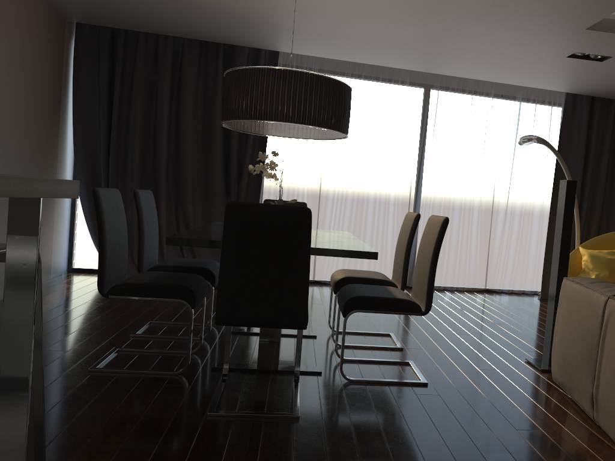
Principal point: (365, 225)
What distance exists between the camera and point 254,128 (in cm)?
338

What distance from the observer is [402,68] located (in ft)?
19.0

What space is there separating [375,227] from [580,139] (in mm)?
2713

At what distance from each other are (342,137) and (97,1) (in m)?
2.66

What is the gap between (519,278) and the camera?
678 cm

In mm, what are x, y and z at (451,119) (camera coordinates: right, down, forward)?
(1041, -1287, 6407)

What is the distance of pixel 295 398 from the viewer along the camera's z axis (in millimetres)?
2606

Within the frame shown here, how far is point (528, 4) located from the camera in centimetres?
374

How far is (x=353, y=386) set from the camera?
2.88 metres

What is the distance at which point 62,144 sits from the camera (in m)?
5.23

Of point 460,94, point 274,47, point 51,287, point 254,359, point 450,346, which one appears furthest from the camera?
point 460,94

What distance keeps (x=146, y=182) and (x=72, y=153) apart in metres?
0.83

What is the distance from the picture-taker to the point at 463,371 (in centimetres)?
331

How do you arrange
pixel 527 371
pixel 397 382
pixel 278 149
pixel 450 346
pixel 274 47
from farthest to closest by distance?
pixel 278 149 > pixel 274 47 > pixel 450 346 > pixel 527 371 > pixel 397 382

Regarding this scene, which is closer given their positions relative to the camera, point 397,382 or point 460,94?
point 397,382

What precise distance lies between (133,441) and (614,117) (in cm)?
648

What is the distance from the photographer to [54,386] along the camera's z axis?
253cm

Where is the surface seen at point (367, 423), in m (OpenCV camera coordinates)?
(0.01, 0.91, 2.42)

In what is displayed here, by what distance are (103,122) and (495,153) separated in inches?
176

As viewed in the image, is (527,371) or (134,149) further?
(134,149)

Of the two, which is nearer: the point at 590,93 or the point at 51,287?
the point at 51,287

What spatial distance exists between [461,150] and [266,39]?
2704mm

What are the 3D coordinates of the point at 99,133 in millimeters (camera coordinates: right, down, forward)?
(-2773, -956, 5505)
